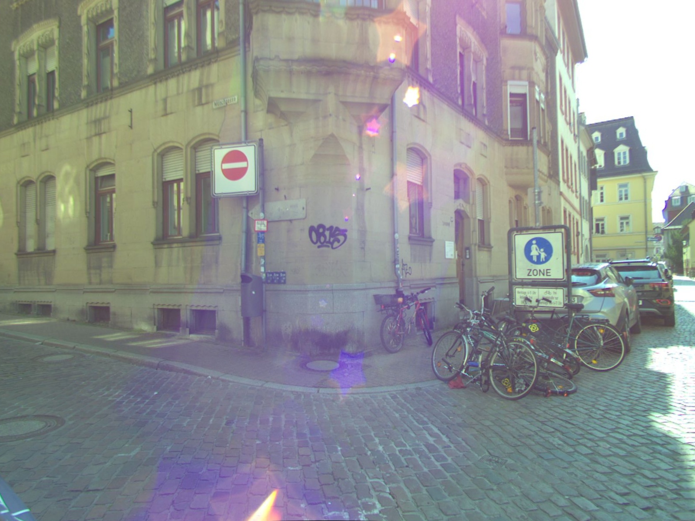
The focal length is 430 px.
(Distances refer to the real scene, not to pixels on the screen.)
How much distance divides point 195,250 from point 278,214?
209 cm

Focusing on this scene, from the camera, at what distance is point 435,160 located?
394 inches

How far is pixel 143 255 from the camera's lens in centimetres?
901

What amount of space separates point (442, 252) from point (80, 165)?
886 centimetres

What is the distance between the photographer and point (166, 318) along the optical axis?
8.91 m

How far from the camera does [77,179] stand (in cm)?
1020

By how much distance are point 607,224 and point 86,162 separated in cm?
4336

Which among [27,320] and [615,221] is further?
[615,221]

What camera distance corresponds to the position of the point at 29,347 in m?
7.26

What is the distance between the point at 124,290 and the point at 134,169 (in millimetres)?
2569

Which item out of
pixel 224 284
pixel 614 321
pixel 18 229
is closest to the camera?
pixel 614 321

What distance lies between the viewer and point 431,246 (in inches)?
383

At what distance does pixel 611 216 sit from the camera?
40921mm

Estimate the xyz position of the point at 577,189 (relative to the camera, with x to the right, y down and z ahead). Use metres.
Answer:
(14.81, -4.44, 28.66)

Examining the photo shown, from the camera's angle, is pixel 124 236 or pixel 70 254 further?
pixel 70 254

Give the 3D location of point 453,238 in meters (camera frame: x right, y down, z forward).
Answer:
(2.59, -0.53, 10.72)

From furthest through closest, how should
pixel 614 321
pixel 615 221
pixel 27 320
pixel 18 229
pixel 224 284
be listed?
pixel 615 221
pixel 18 229
pixel 27 320
pixel 224 284
pixel 614 321

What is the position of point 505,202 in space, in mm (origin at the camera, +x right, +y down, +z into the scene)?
(5143, -1827, 14331)

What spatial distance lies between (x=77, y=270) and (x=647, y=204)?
44.4 m

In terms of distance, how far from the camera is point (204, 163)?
8150 mm

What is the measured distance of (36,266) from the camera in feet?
35.9

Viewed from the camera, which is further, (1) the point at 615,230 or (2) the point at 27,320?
(1) the point at 615,230

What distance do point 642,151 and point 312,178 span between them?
142 ft
